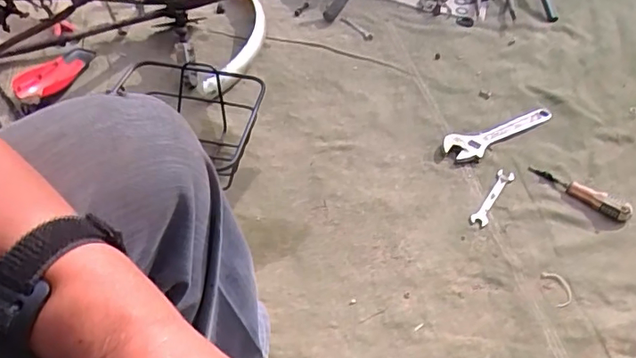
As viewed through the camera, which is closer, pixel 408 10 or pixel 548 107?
pixel 548 107

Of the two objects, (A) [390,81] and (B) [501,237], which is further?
(A) [390,81]

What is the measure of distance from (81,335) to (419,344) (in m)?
0.619

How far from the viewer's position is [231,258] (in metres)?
0.500

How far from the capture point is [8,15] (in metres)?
1.154

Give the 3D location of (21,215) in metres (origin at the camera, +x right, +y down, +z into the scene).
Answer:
(-0.137, 0.017, 0.242)

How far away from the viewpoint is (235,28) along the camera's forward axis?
4.069 ft

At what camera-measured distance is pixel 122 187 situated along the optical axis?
0.317 meters

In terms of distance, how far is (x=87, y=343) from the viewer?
21.6 centimetres

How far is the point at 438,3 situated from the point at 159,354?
3.888 ft

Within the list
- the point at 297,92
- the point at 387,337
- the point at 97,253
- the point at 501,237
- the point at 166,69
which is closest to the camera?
the point at 97,253

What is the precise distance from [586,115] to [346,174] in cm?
50.7

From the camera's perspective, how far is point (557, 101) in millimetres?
1072

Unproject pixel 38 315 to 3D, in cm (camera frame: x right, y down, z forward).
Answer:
(-11.9, 5.8, 22.3)

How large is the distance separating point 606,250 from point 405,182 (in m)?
0.346

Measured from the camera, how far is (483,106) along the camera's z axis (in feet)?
3.462

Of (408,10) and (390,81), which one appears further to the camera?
(408,10)

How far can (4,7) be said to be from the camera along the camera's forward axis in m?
1.148

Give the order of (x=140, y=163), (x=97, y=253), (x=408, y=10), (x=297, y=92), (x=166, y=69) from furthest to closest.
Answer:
1. (x=408, y=10)
2. (x=297, y=92)
3. (x=166, y=69)
4. (x=140, y=163)
5. (x=97, y=253)

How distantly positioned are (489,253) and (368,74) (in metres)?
0.457

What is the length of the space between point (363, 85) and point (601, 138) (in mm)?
472

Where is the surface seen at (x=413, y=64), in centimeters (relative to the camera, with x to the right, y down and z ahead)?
(20.5, -24.5, 112.2)

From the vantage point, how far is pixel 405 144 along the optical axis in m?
0.997
